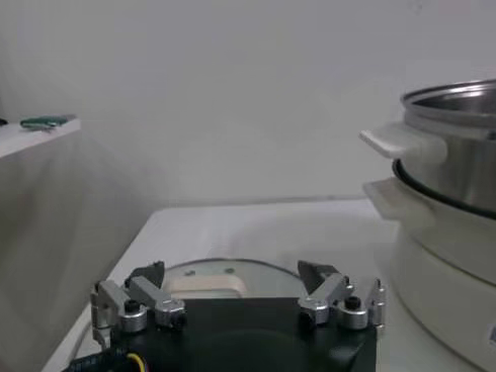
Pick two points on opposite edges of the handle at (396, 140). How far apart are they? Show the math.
Real size ≈ 8.0 cm
Endpoints: (359, 136), (446, 147)
Size in the image = √((446 − 359)² + (147 − 136)²) = 88 px
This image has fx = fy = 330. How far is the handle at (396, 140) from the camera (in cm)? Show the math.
Distance from the camera = focal length × real size ÷ size in the image = 330 × 8.0 ÷ 88 = 30.0 cm
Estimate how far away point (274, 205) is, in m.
0.65
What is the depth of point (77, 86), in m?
0.65
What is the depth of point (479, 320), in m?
0.26
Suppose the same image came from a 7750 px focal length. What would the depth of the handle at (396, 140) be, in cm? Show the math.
Distance from the camera = focal length × real size ÷ size in the image = 7750 × 8.0 ÷ 88 = 704.5 cm
